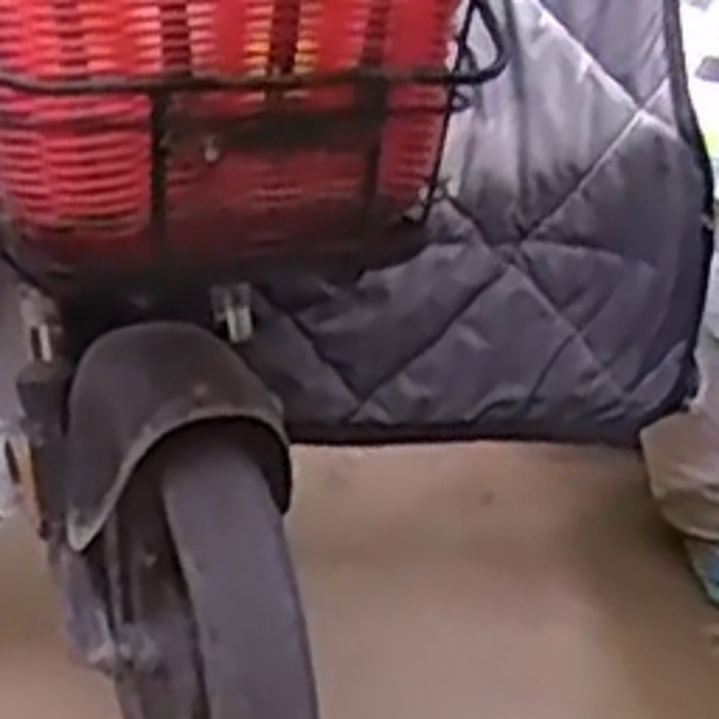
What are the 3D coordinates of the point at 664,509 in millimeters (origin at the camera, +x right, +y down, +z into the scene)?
(323, 158, 1674)

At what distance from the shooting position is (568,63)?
137.2 centimetres

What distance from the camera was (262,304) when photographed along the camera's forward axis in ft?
4.623

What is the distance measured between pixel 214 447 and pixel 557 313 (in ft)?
1.628

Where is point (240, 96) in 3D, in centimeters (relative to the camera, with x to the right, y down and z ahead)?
(-6.2, -13.7, 87.3)

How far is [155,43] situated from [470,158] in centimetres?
59.5

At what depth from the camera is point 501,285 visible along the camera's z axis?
1431 mm

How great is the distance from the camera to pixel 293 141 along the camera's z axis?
2.950 feet

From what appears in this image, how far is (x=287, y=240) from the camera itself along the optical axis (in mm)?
932

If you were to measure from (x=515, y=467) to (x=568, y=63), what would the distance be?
0.632 meters

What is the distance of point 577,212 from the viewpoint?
1.419m

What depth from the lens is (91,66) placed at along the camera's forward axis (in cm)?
84.1

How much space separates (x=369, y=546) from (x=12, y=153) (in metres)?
0.950

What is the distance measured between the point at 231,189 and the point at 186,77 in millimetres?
88

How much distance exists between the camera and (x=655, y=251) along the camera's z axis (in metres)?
1.427

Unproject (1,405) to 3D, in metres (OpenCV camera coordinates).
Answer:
(-0.262, 0.036, 1.205)

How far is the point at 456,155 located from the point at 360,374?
0.684ft

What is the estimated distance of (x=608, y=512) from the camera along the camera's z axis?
180.9 cm
